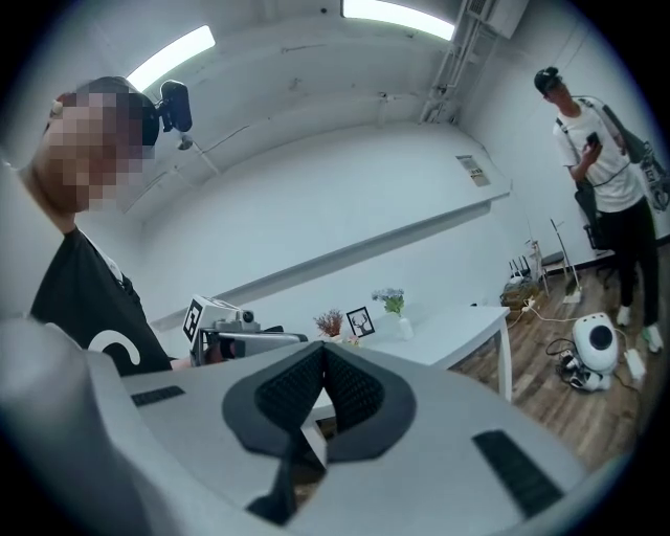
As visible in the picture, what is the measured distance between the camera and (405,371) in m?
0.068

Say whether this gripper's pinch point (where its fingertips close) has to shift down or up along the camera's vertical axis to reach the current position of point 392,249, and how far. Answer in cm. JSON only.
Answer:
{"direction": "up", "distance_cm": 23.6}

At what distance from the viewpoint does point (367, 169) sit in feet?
5.078

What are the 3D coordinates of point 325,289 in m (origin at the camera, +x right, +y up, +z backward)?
(-0.033, -0.206, -1.484)

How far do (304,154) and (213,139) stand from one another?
3.464 ft

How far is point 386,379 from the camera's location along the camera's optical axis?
0.205 ft

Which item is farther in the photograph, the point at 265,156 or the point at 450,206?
the point at 265,156

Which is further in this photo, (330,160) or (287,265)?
(330,160)

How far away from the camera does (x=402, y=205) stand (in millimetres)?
1442

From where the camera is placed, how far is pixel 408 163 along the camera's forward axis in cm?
154.4

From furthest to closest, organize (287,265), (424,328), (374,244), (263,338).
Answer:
(374,244)
(287,265)
(424,328)
(263,338)

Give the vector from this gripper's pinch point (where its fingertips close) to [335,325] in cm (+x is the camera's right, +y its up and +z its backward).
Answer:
(5.6, -34.8, -95.9)

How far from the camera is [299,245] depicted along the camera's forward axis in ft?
4.664

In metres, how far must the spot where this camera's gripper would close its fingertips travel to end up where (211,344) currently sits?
0.158

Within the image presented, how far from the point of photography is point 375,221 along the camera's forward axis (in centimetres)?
142.6

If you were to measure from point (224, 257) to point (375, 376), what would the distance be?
1.760 m

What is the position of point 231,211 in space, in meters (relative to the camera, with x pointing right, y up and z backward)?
(-1.064, 0.616, -1.534)

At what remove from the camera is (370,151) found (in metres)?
1.597

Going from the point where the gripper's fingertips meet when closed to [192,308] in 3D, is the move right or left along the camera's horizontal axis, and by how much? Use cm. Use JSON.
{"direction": "left", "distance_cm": 19.3}

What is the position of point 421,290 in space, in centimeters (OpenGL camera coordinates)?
(92.0, -22.5, -142.5)

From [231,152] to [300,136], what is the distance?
880 millimetres

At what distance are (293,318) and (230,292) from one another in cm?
68.9

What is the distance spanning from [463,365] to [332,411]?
0.497 metres

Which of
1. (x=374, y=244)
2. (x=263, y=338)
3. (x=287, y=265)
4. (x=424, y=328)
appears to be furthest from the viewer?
(x=374, y=244)

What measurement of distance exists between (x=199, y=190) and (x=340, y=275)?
215.0 centimetres

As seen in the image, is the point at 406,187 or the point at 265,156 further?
the point at 265,156

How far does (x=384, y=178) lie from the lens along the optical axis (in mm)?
1515
